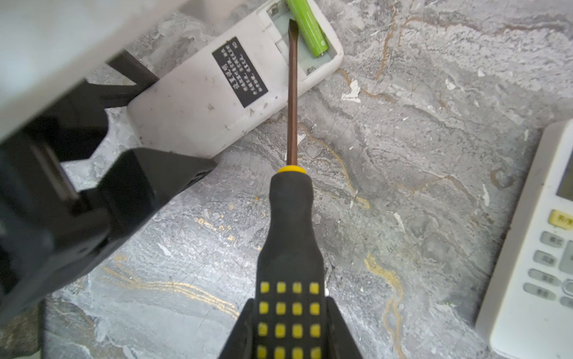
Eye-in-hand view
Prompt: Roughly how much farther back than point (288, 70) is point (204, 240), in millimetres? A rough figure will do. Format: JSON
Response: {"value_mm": 25}

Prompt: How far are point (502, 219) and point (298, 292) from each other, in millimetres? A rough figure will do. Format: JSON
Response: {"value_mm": 150}

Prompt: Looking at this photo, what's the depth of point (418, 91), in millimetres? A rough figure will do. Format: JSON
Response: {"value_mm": 147}

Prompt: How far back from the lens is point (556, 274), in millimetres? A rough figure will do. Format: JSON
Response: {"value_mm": 129}

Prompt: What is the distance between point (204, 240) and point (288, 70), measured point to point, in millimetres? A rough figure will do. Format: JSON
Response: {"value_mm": 116}

